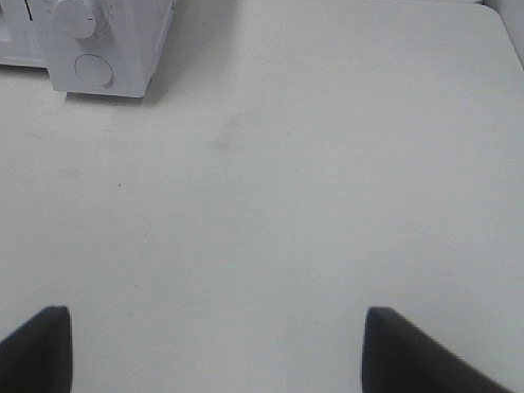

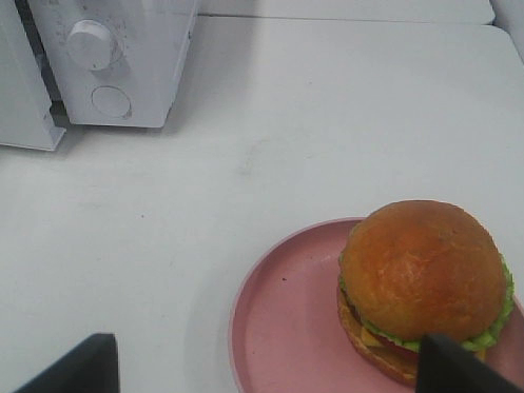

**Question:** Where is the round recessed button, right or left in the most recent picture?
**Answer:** left

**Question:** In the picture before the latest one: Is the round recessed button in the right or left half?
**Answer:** left

